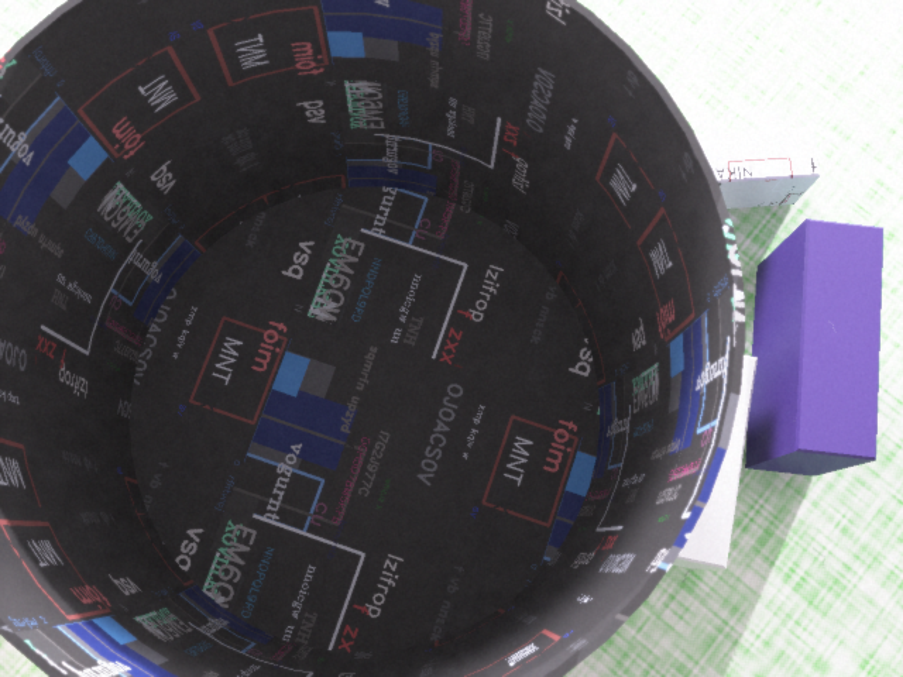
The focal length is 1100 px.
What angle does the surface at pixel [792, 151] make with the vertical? 90°.
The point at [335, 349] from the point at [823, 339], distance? 6.1 in.
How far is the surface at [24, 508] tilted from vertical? 1°.
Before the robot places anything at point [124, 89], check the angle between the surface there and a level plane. 89°.
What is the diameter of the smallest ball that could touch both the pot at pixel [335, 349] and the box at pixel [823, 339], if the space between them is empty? 1.7 in.
